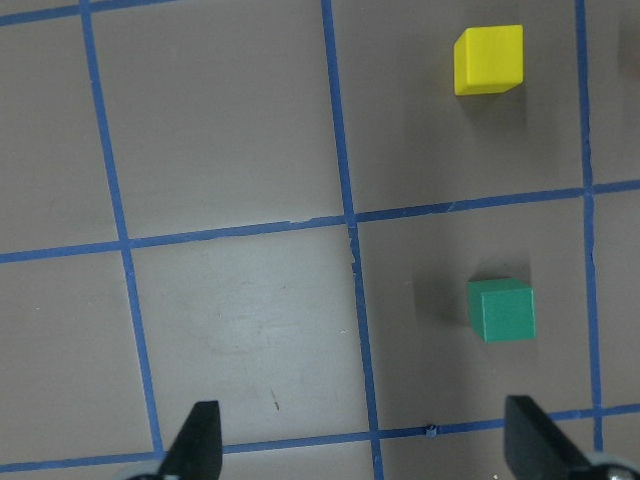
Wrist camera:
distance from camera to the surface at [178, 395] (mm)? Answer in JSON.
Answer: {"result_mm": 514}
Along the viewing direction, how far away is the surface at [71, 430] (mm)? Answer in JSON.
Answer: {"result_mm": 523}
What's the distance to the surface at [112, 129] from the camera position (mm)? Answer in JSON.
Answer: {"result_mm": 480}
